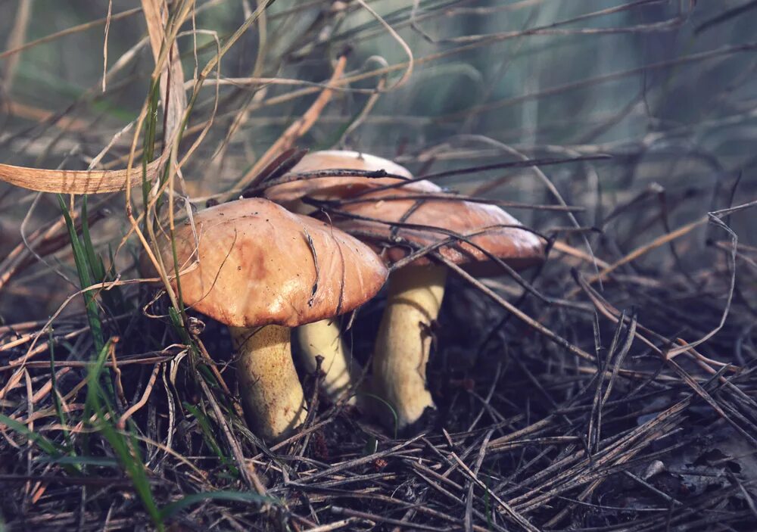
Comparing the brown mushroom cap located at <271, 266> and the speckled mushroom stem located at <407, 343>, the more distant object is the speckled mushroom stem.
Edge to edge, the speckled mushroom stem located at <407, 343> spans two centimetres.
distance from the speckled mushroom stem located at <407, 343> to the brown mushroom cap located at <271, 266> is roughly eight centimetres
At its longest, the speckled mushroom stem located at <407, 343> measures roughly six centimetres.
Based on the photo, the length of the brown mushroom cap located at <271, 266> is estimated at six centimetres.
